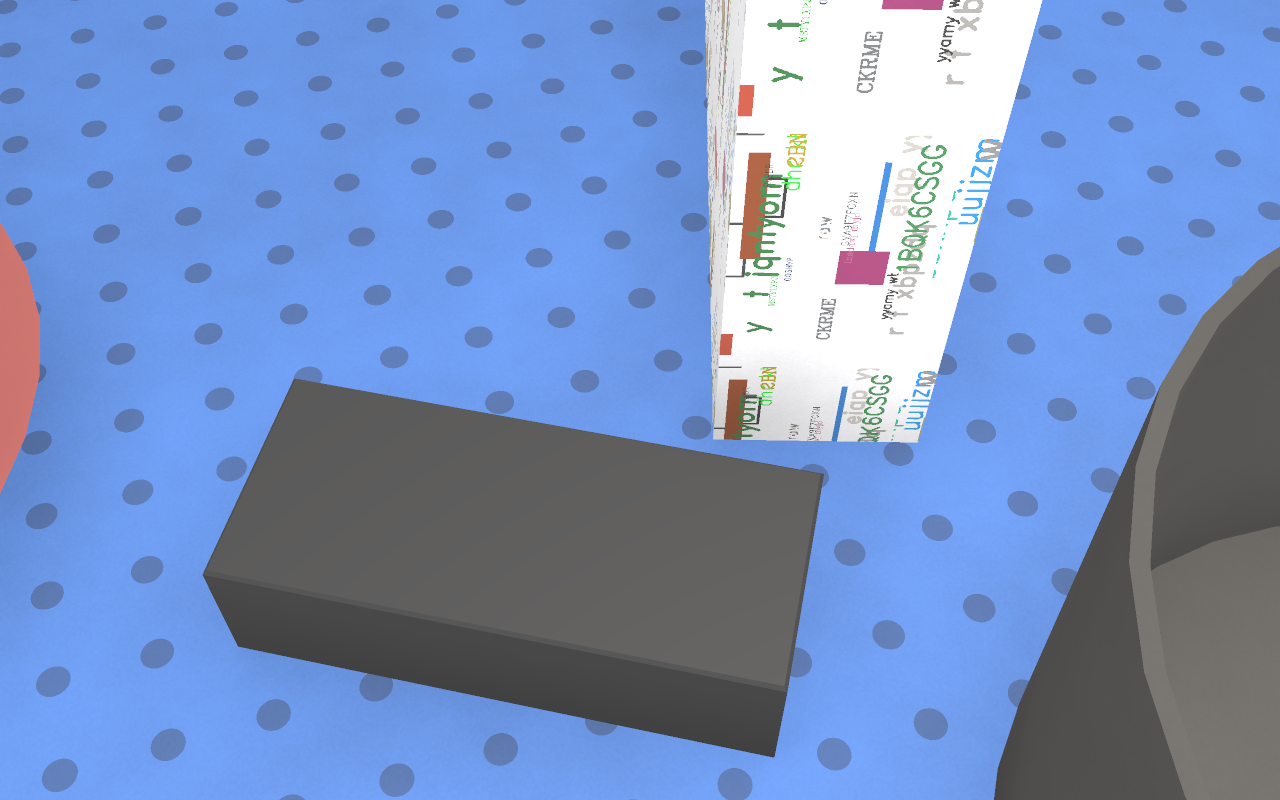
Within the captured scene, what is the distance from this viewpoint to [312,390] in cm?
32.1

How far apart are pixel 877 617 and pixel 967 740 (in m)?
0.035

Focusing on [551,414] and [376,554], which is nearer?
[376,554]

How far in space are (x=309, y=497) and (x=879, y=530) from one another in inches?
5.33

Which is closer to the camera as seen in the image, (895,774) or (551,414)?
(895,774)

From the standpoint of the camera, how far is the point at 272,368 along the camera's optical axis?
36.8cm

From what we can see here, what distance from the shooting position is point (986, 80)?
0.853ft

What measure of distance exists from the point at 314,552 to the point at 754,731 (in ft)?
0.330

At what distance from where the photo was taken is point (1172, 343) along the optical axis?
374mm

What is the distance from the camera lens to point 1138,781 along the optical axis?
0.643ft

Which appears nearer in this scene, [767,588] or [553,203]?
[767,588]

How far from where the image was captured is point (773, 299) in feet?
1.019

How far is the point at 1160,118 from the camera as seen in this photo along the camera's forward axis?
428mm

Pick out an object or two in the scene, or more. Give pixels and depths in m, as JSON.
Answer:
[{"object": "box", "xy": [522, 563], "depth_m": 0.293}]

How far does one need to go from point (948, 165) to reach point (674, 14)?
204 mm

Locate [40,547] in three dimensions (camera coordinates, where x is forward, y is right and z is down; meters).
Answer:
(0.335, -0.144, 0.036)

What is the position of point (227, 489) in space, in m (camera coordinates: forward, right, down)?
(0.345, -0.102, 0.022)

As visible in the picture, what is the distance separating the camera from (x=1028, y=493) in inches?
13.59
